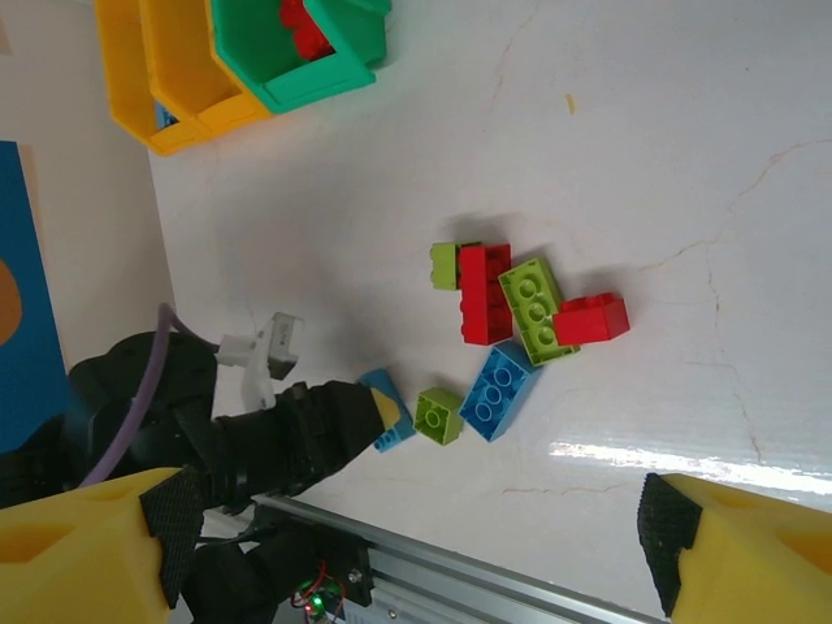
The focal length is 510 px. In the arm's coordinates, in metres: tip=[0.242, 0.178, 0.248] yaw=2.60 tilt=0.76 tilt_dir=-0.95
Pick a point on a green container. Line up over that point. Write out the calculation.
Green container: pixel (255, 46)
Where the gripper would land: (713, 313)
Gap right in the picture ~ -0.338 m
Gap up in the picture ~ 0.185 m
Picture right, in the arm's axes = (cos(yaw), sin(yaw)) = (cos(2.60), sin(2.60)) = (-0.857, 0.516)
Picture up, in the arm's axes = (-sin(yaw), cos(yaw)) = (-0.516, -0.857)
Move = gap right * picture right + gap up * picture up = -0.338 * (-0.857, 0.516) + 0.185 * (-0.516, -0.857) = (0.194, -0.333) m
Target = tip + move = (0.242, 0.178) + (0.194, -0.333) = (0.436, -0.155) m
Length of the move = sqrt(0.194**2 + (-0.333)**2) = 0.385 m
Lined up before moving (within 0.02 m)? 0.385 >= 0.02, so no
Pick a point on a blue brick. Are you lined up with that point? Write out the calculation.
Blue brick: pixel (507, 377)
Where the gripper would land: (713, 313)
Gap right in the picture ~ -0.116 m
Gap up in the picture ~ -0.058 m
Picture right, in the arm's axes = (cos(yaw), sin(yaw)) = (cos(2.60), sin(2.60)) = (-0.857, 0.516)
Picture up, in the arm's axes = (-sin(yaw), cos(yaw)) = (-0.516, -0.857)
Move = gap right * picture right + gap up * picture up = -0.116 * (-0.857, 0.516) + (-0.058) * (-0.516, -0.857) = (0.129, -0.010) m
Target = tip + move = (0.242, 0.178) + (0.129, -0.010) = (0.371, 0.168) m
Length of the move = sqrt(0.129**2 + (-0.010)**2) = 0.129 m
Lined up (within 0.02 m)? 0.129 >= 0.02, so no
